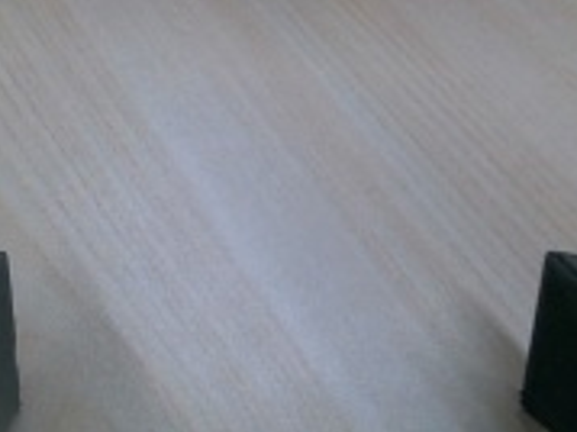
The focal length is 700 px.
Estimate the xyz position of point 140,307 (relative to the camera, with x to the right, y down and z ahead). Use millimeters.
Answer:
(-24, 15, 110)

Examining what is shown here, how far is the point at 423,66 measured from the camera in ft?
0.469

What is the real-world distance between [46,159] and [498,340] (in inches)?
3.25

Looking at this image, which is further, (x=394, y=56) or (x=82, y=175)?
(x=394, y=56)

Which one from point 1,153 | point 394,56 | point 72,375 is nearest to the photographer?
point 72,375

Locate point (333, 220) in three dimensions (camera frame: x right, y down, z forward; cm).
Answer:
(0.7, 0.1, 12.2)

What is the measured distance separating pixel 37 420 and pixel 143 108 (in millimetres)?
61

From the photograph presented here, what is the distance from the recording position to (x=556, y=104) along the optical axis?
14.0 cm

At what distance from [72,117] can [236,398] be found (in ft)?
0.203

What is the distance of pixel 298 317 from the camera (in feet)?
0.366

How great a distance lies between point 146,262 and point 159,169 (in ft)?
0.062

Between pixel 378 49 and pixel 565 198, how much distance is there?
0.046 meters

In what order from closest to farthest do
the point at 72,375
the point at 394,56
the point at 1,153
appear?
1. the point at 72,375
2. the point at 1,153
3. the point at 394,56

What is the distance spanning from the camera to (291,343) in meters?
0.109

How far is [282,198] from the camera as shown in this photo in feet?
0.405

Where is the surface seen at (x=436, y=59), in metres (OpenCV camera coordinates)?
(0.029, -0.031, 0.144)

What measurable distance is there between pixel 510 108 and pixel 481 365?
0.175 ft

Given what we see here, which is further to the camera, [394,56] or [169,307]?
[394,56]

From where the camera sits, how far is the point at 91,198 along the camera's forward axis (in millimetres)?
120

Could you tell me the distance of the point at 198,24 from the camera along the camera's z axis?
144mm

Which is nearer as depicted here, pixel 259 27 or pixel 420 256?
pixel 420 256

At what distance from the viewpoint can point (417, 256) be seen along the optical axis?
11.9cm

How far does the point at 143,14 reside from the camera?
145mm
